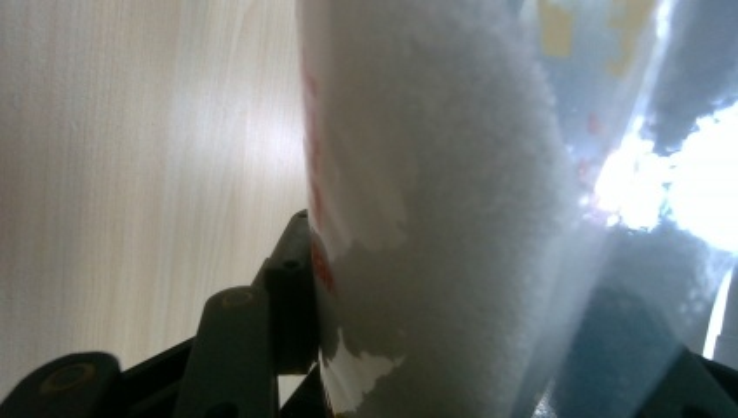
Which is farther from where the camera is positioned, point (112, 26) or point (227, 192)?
point (227, 192)

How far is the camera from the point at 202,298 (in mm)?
228

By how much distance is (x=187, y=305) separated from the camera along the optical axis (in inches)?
8.46

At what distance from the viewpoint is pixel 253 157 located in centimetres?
26.6

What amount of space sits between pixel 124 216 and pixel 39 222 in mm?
35

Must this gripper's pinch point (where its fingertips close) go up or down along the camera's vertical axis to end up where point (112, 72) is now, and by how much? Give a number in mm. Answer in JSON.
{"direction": "up", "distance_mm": 61}

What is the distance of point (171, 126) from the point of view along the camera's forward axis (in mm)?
185

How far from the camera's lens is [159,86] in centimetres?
17.5

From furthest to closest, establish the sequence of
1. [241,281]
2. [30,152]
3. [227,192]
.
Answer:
[241,281], [227,192], [30,152]

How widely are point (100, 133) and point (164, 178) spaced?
0.04 meters

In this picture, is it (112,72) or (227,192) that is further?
(227,192)

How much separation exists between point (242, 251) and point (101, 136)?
13.3 cm

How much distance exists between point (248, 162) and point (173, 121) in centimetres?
7.7

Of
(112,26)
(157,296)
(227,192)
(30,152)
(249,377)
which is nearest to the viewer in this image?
(249,377)

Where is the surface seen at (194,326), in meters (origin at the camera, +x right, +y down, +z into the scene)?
(-0.103, 0.070, 0.224)

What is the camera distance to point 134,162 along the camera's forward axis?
0.545 feet

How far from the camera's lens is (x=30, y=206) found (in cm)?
12.7

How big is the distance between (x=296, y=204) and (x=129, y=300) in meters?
0.19

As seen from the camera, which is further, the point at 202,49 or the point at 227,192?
the point at 227,192

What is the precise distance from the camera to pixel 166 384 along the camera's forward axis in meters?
0.06

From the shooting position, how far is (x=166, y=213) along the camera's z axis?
189 mm

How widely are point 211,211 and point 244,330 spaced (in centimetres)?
18.0

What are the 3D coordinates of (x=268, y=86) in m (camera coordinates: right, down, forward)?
(-0.072, -0.089, 0.275)

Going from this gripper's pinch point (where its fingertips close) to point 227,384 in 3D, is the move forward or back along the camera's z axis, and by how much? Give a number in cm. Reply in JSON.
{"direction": "back", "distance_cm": 6.1}

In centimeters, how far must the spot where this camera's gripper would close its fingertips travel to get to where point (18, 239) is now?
12.6

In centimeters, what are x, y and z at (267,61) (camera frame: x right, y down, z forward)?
(-7.2, -10.5, 26.9)

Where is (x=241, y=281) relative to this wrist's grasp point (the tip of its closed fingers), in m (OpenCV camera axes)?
(-0.099, 0.045, 0.157)
